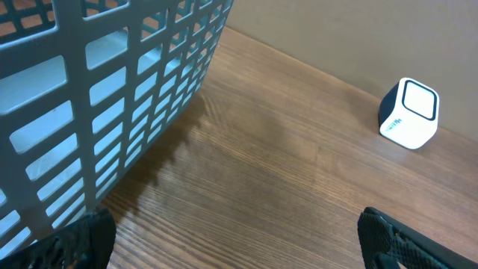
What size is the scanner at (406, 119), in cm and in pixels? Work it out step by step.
Actual span ≈ 13.8 cm
Edge pixels: (395, 143), (424, 85)
Span in pixels = √((424 - 395)² + (143 - 85)²) = 65 px
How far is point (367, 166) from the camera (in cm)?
41.6
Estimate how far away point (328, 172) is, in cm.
37.8
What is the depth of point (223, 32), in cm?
58.8
